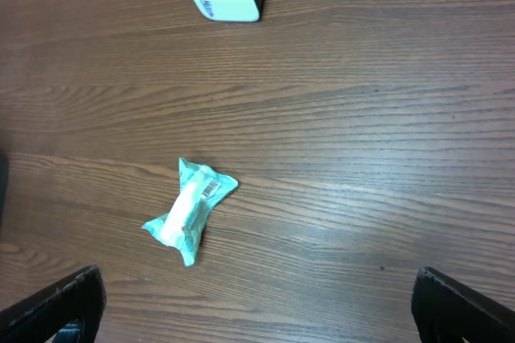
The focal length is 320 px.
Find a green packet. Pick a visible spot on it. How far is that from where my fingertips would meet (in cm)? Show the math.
Where the fingertips would meet: at (255, 283), depth ≈ 9.5 cm
Green packet: at (175, 228), depth ≈ 38.5 cm
Forward = object depth − fingertip depth = 38.5 − 9.5 = 29.0 cm
Right of the fingertips ≈ -9.8 cm
Down from the fingertips ≈ 4.0 cm
Total distance = √(forward² + right² + down²) = √(29.0² + (-9.8)² + 4.0²) = 30.9 cm
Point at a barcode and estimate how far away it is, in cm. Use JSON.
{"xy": [212, 186], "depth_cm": 39.7}
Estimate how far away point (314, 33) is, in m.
0.405
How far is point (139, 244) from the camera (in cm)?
46.1
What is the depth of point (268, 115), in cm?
41.4
